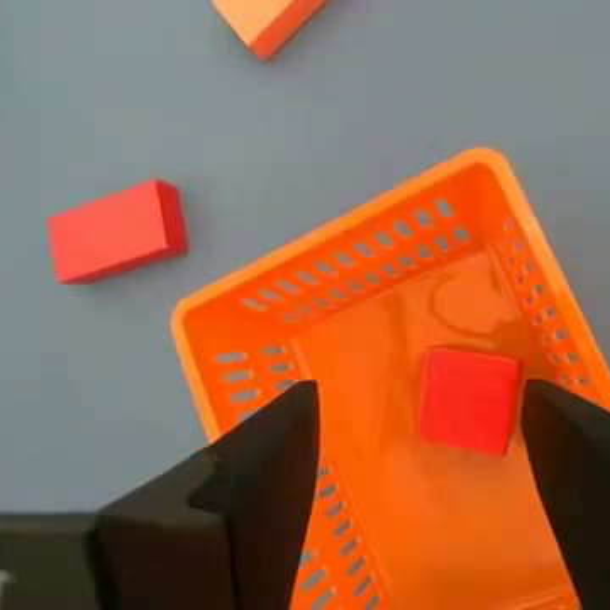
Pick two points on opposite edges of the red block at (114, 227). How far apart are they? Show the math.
Actual span ≈ 3.2 cm
Endpoints: (105, 198), (128, 270)
Span in the image = √((128 - 105)² + (270 - 198)²) = 76 px
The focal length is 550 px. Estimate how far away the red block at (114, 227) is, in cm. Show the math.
Distance from the camera = focal length · actual span / span in the image = 550 · 3.2 / 76 = 23.2 cm
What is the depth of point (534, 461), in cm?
9.9
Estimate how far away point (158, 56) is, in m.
0.243
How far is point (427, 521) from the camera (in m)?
0.192
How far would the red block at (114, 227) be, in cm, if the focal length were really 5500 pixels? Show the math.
Distance from the camera = focal length · actual span / span in the image = 5500 · 3.2 / 76 = 231.6 cm
